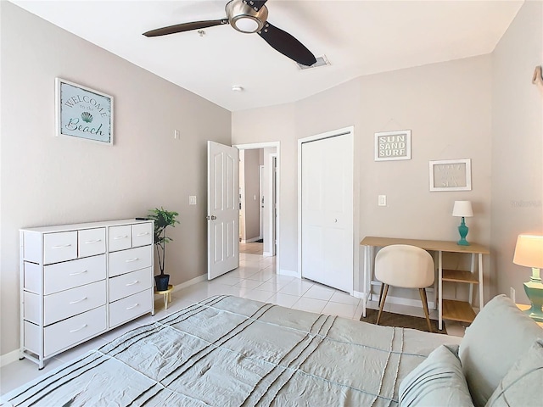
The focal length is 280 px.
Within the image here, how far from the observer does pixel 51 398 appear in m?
0.92

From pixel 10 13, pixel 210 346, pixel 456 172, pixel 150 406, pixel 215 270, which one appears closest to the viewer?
pixel 150 406

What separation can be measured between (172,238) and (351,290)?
7.84ft

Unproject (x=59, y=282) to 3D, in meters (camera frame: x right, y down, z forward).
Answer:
(-1.59, 0.60, 2.12)

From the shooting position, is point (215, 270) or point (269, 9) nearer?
point (269, 9)

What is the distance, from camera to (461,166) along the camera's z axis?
3023 mm

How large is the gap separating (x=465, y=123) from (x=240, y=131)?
317cm

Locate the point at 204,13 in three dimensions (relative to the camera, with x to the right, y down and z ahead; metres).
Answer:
(-0.53, -1.52, 2.26)

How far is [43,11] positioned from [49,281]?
2.08 meters

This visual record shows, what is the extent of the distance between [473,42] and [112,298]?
4076 mm

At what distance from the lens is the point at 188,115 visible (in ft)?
12.8

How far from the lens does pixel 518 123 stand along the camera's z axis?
226 centimetres

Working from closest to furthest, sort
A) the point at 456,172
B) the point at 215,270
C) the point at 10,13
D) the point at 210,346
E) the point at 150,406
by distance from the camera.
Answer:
the point at 150,406, the point at 210,346, the point at 10,13, the point at 456,172, the point at 215,270

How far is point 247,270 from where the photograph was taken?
4844mm

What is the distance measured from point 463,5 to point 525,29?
48 cm

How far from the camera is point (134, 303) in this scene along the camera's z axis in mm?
2717

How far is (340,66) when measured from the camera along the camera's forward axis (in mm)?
3172

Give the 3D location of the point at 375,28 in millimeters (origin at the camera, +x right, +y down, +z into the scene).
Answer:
(891, -1502, 2422)

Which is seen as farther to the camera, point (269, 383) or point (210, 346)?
point (210, 346)

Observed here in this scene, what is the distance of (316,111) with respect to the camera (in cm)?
402

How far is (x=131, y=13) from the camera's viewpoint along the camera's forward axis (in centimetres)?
222

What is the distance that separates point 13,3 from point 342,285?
164 inches

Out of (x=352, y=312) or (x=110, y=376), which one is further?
(x=352, y=312)
